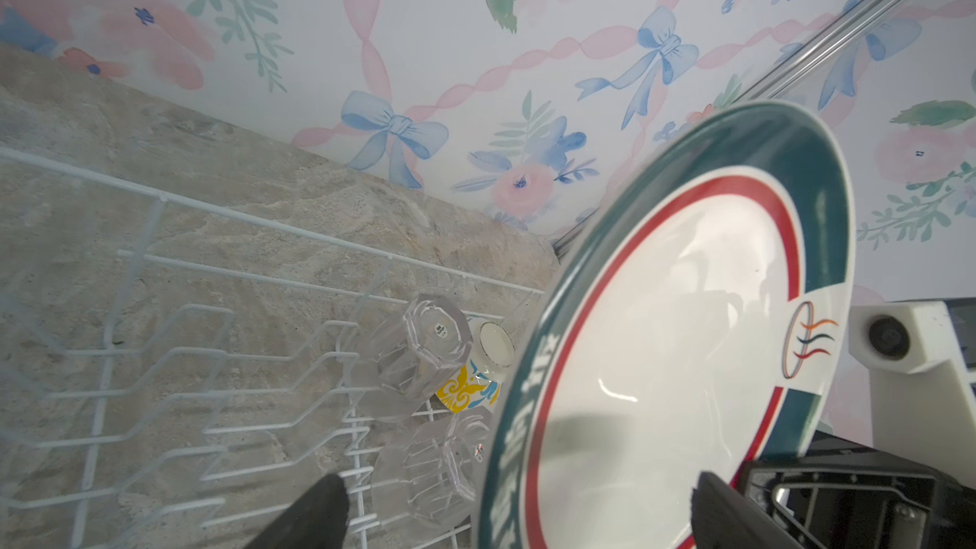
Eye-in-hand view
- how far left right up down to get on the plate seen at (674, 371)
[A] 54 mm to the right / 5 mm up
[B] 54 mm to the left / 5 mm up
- [A]
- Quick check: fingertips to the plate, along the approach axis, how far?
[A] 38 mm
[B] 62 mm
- [A]
